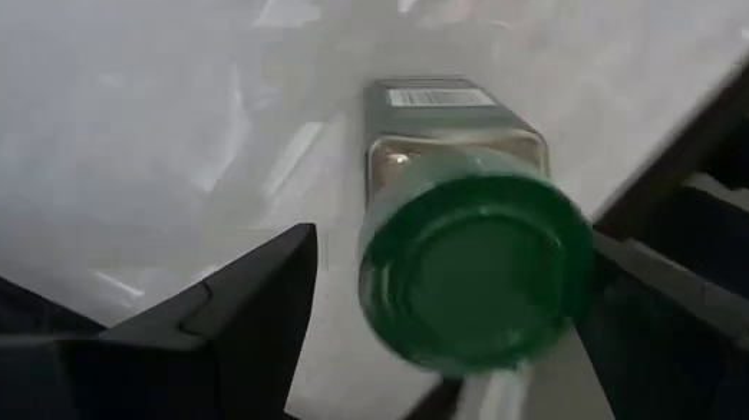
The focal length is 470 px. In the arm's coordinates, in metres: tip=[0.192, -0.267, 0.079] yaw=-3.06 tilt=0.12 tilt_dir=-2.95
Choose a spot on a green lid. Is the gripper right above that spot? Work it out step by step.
Green lid: at (477, 261)
Spot straight below the gripper: (443, 246)
Offset right in the picture ≈ 0.000 m
Offset up in the picture ≈ 0.012 m (measured in the arm's xy plane; from this camera angle, the point appears below the landing spot)
Picture right, in the arm's axes = (cos(yaw), sin(yaw)) = (cos(-3.06), sin(-3.06)) = (-0.997, -0.082)
Picture up, in the arm's axes = (-sin(yaw), cos(yaw)) = (0.082, -0.997)
Move = offset right · picture right + offset up · picture up = 0.000 · (-0.997, -0.082) + 0.012 · (0.082, -0.997) = (0.001, -0.012) m
Goal = tip + move = (0.192, -0.267) + (0.001, -0.012) = (0.193, -0.279) m
Distance to move = √(0.001² + (-0.012)²) = 0.012 m
Lined up (within 0.02 m)? 0.012 < 0.02, so yes
